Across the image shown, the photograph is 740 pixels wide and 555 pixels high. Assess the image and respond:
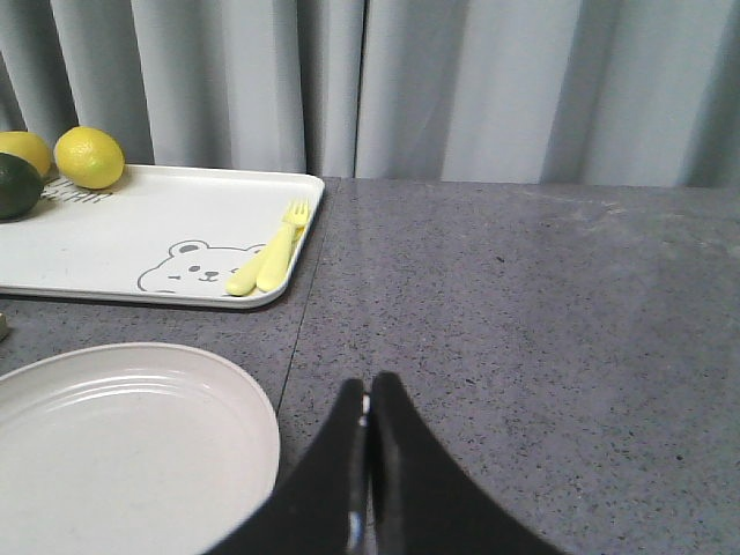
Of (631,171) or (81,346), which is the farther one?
(631,171)

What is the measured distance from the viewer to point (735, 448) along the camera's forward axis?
33.9 centimetres

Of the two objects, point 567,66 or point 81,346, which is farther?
point 567,66

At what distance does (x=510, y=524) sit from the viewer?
0.066m

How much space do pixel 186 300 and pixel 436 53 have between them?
0.399 metres

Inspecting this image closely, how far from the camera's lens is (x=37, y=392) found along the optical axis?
0.352 metres

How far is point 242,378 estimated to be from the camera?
1.135ft

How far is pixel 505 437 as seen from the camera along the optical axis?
0.343 m

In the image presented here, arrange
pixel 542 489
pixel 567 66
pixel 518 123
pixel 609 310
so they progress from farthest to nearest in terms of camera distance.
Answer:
1. pixel 518 123
2. pixel 567 66
3. pixel 609 310
4. pixel 542 489

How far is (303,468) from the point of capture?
0.262ft

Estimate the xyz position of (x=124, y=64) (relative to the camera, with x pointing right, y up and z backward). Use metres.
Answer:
(-0.291, 0.240, -0.689)

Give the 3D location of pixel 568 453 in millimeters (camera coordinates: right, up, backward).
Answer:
(117, -110, -334)

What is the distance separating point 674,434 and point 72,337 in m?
0.413

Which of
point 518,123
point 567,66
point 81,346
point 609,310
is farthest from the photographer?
point 518,123

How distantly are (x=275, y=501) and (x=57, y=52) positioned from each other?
76.8 cm

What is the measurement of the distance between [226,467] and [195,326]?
0.467 ft

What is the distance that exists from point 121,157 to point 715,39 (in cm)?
65.3

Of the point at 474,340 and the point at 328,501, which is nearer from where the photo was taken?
the point at 328,501

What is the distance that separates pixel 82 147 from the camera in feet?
1.977

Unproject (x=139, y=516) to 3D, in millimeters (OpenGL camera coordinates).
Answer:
(-116, -128, -293)

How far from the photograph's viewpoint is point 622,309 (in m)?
0.464

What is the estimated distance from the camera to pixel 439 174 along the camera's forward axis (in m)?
0.719

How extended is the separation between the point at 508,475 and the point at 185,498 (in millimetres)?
175
